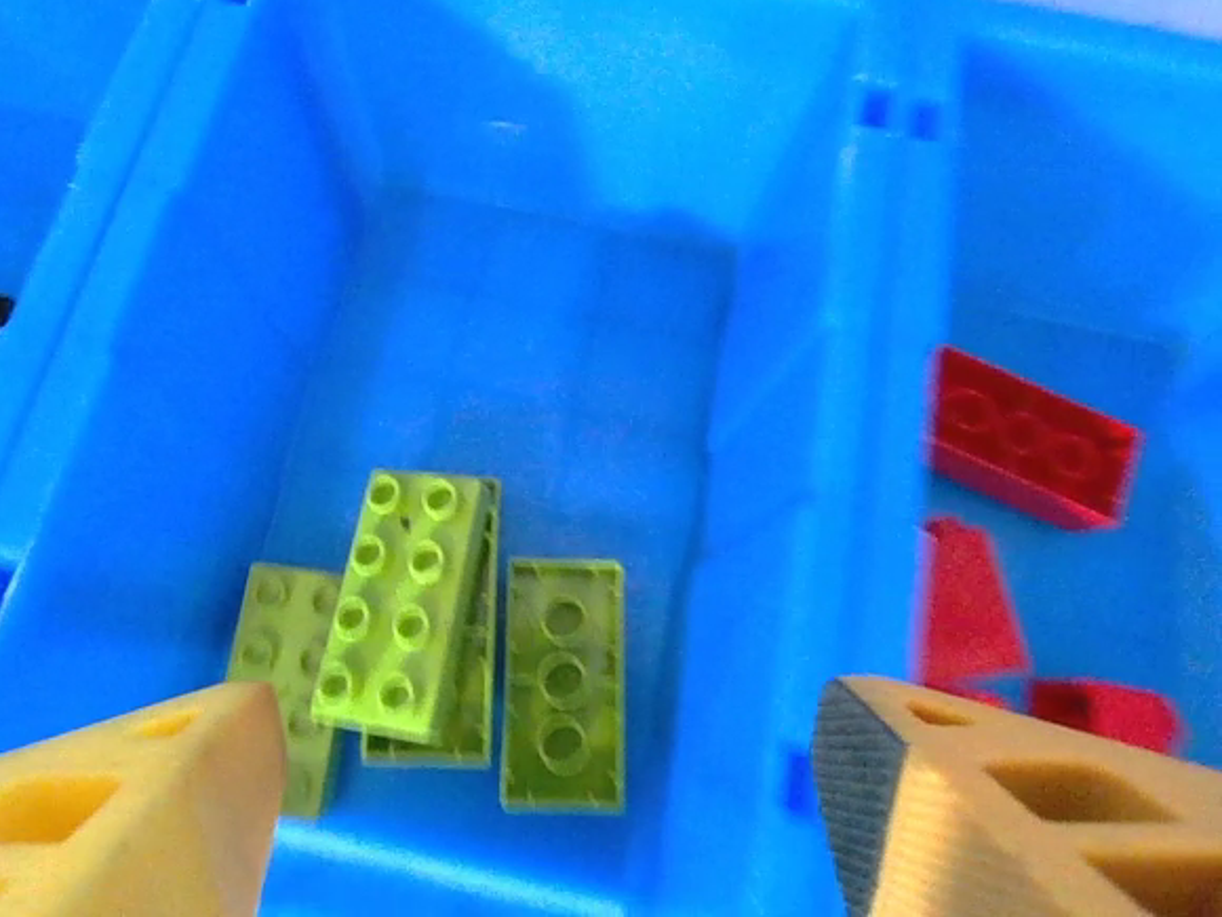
gripper aperture needed for the lime green lego at (563, 601)?

3.2 centimeters

Longest visible extent of the lime green lego at (563, 601)?

6.4 centimeters

At what distance from the camera does the lime green lego at (563, 601) appear?

23.0 centimeters

